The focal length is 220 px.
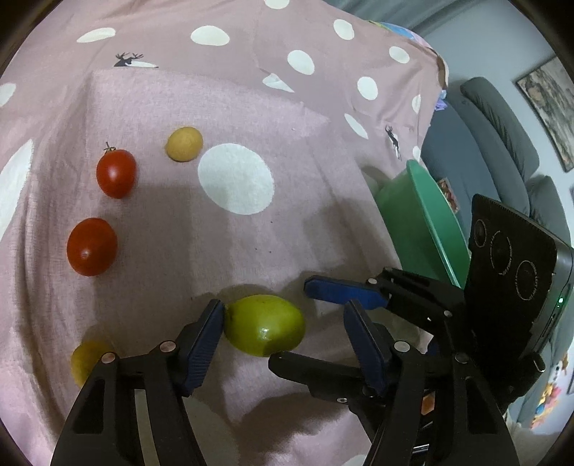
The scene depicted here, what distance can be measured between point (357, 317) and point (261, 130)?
0.190 m

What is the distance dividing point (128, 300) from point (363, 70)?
2.116 feet

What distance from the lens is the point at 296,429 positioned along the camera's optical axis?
0.085 m

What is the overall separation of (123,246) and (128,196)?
0.035 metres

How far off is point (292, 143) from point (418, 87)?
575mm

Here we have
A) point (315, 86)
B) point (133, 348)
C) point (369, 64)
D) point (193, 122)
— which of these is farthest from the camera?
point (369, 64)

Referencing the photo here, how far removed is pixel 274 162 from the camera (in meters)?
0.199

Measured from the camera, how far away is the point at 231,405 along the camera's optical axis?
0.101 metres

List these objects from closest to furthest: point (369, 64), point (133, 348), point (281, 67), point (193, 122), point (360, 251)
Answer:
1. point (133, 348)
2. point (193, 122)
3. point (360, 251)
4. point (281, 67)
5. point (369, 64)

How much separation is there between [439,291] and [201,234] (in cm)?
17.3

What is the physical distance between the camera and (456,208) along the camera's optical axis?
57.8 cm

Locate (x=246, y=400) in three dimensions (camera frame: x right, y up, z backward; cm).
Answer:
(-2.3, -9.3, -10.7)

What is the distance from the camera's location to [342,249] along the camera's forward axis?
19.4 centimetres

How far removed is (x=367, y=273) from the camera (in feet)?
0.617

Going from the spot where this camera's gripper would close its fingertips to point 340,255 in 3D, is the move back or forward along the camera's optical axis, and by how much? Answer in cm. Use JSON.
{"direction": "forward", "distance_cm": 6.1}

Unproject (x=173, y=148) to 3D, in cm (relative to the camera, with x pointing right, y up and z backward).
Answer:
(-7.9, 6.8, -13.1)

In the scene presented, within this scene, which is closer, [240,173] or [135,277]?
[135,277]

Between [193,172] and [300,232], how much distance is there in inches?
3.86

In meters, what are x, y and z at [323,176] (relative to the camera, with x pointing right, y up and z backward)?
(0.039, 0.069, -0.215)

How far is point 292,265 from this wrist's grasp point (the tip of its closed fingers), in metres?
0.041

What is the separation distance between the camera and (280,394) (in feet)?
0.388

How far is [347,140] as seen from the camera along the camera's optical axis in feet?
1.046

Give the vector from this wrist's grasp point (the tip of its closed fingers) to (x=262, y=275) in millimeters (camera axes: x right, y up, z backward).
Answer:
(-15, 14, -19)

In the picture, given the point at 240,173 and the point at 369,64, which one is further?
the point at 369,64

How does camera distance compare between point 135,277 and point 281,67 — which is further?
point 281,67

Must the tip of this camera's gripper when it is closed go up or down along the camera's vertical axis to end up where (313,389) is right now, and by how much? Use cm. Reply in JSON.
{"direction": "down", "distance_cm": 3.2}

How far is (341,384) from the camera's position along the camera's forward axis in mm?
80
